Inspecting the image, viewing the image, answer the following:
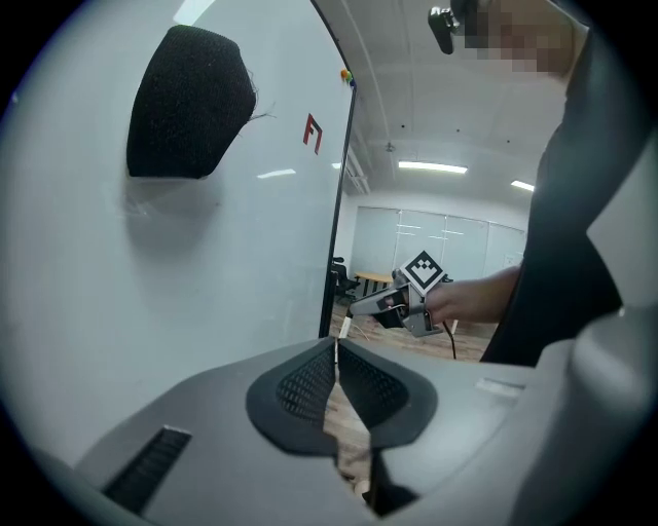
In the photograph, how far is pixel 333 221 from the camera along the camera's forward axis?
35.3 cm

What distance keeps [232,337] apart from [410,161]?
3.366 metres

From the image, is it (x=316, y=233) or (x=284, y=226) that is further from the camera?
(x=316, y=233)

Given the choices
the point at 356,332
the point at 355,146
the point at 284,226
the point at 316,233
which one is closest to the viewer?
the point at 284,226

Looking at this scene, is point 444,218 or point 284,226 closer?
point 284,226

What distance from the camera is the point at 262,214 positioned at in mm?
165

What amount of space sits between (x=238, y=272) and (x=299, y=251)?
11.5cm

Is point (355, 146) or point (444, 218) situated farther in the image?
point (444, 218)

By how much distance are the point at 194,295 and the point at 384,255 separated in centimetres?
383.2

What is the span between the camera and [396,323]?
1.030 ft

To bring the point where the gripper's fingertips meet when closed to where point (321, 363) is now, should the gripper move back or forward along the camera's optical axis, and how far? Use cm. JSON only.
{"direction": "back", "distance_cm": 2.7}

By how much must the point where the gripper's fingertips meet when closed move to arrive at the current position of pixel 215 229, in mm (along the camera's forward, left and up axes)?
(7, 109, 82)

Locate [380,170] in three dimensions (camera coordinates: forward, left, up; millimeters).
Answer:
(3543, -1291, 2365)

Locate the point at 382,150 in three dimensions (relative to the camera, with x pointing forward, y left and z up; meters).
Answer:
(2.965, -1.181, 2.521)

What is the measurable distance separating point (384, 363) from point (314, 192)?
26.1cm

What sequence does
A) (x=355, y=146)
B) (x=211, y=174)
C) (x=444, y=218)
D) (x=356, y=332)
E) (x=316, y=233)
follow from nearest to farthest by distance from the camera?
(x=211, y=174) < (x=316, y=233) < (x=356, y=332) < (x=355, y=146) < (x=444, y=218)

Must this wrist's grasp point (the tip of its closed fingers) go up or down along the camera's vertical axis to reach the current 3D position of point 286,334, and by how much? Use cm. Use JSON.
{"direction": "down", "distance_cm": 7.0}

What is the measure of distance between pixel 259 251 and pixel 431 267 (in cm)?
27.3

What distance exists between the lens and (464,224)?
117.48 inches

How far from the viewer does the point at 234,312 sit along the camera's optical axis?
148mm

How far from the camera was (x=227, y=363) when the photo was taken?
13.9 centimetres

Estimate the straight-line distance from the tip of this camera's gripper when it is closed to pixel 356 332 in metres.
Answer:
2.573

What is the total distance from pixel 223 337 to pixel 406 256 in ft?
12.699

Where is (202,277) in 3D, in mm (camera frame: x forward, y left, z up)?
(112, 111, -14)

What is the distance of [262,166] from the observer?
149 mm

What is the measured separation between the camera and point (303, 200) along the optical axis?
9.20 inches

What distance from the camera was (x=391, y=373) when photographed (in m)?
0.061
